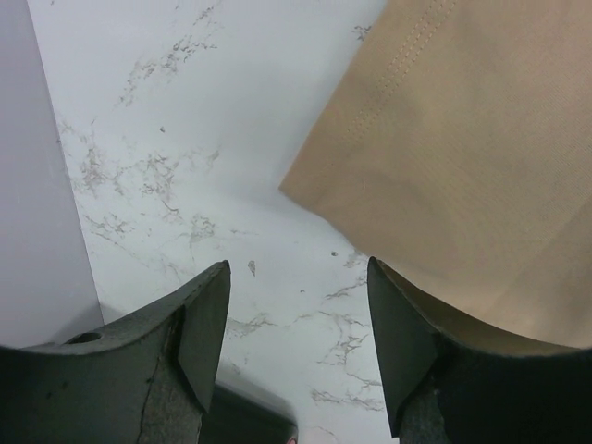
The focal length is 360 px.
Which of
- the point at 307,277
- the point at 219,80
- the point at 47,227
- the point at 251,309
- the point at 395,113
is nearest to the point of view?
the point at 395,113

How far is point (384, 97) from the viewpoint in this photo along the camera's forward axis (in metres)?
0.160

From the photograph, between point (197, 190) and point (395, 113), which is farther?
point (197, 190)

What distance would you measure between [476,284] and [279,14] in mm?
160

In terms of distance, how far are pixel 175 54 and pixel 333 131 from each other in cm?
9.9

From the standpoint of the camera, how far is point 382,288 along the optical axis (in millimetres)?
124

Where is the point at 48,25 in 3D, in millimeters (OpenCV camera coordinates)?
(-160, -125, 227)

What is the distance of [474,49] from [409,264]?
0.103m

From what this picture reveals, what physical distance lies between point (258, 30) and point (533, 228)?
15.5cm

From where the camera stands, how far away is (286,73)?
17.5 centimetres

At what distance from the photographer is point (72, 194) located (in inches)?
11.57

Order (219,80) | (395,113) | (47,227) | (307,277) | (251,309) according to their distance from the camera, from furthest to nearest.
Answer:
(47,227) > (251,309) > (307,277) > (219,80) > (395,113)

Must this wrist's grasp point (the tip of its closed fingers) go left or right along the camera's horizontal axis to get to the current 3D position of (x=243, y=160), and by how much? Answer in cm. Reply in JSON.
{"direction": "left", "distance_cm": 3.1}

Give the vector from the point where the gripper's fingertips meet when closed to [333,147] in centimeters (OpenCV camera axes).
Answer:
(1.8, -5.6, 3.2)

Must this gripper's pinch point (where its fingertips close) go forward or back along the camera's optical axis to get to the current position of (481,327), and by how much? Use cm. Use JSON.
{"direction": "back", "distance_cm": 6.9}

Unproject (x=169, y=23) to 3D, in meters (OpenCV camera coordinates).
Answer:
(-0.070, -0.106, 0.191)

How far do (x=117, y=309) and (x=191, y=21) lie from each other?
27.0 centimetres

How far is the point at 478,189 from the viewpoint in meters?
0.160

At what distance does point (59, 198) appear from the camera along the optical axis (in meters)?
0.284

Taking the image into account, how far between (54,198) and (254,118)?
193 millimetres

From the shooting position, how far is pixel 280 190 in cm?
20.5

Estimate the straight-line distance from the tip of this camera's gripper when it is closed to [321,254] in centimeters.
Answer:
6.4

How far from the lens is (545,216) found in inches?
6.03

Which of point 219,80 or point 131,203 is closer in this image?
point 219,80

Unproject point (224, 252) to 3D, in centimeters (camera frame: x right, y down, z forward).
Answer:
(-5.2, 2.0, 24.7)

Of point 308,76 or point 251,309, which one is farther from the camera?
point 251,309

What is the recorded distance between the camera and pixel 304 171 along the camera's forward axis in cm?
19.3
